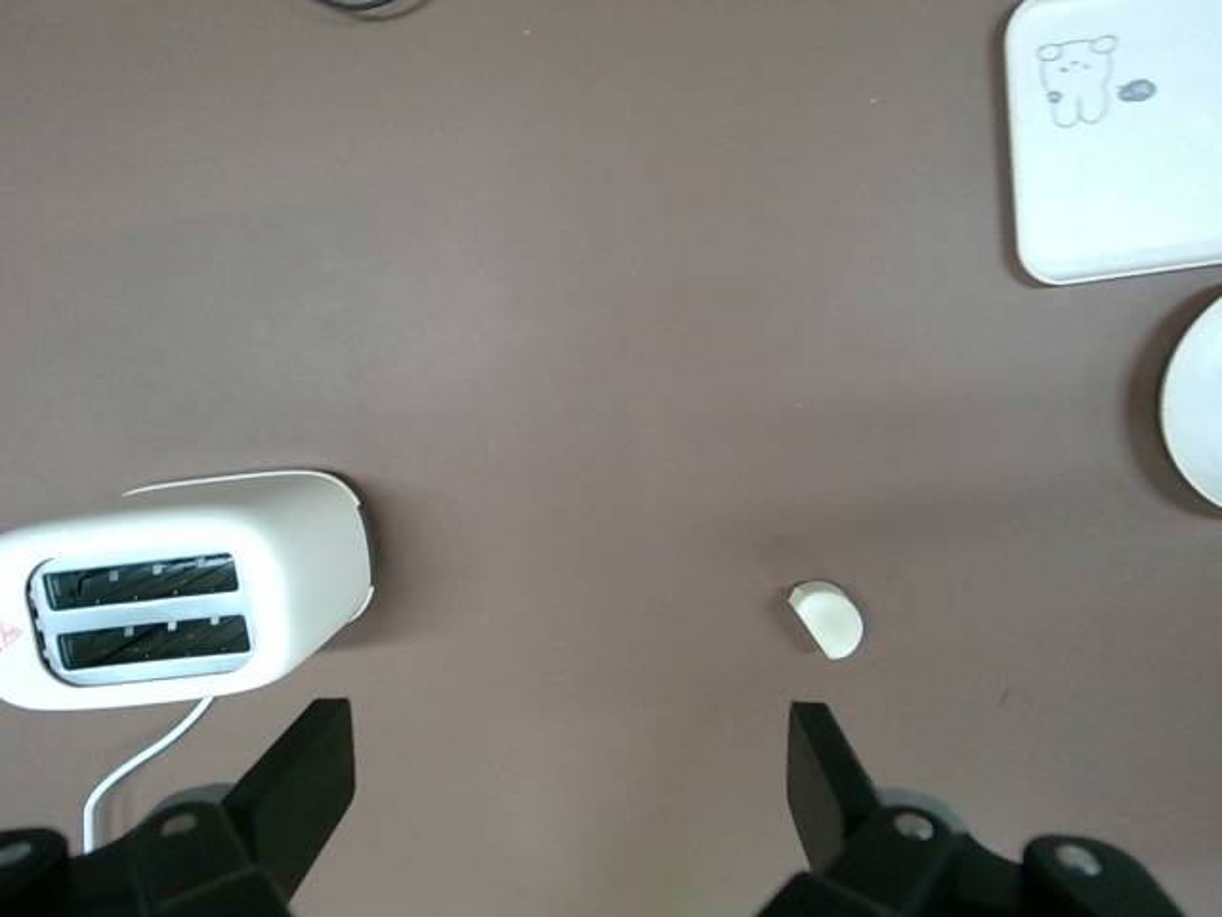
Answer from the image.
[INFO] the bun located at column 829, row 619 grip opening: 45 mm
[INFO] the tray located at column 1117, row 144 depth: 576 mm
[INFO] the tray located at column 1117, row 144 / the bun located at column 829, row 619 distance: 438 mm
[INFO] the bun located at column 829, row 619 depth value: 601 mm
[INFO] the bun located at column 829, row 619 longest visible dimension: 65 mm
